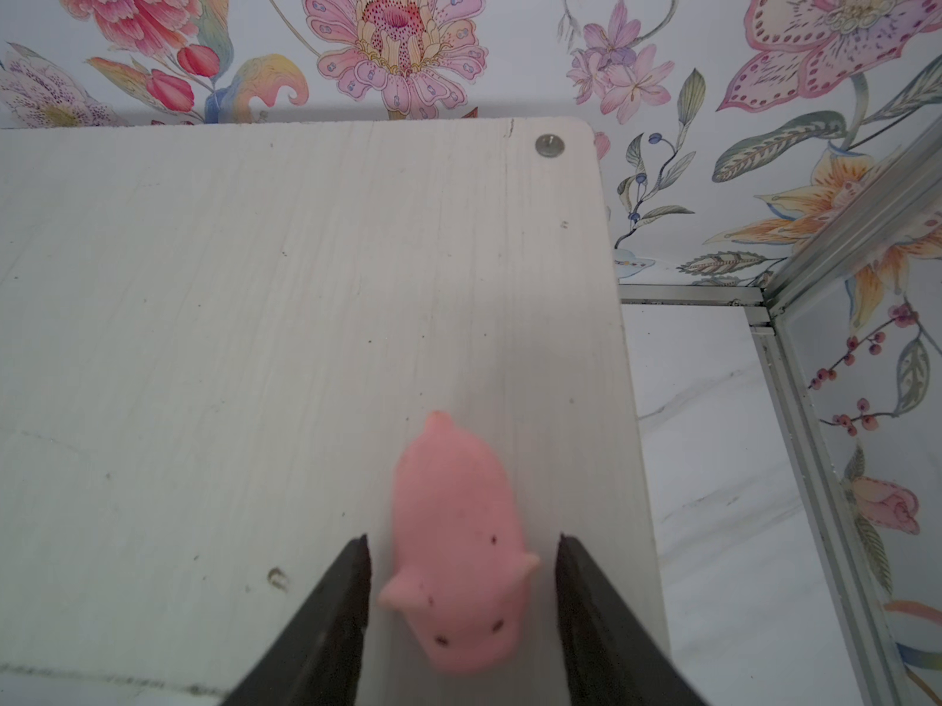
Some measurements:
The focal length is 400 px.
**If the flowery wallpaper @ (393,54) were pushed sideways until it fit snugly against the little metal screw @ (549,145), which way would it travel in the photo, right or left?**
Right

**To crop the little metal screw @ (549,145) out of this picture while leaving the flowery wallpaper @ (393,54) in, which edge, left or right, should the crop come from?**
Right

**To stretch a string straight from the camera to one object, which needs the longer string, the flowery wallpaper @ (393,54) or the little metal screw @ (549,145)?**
The flowery wallpaper

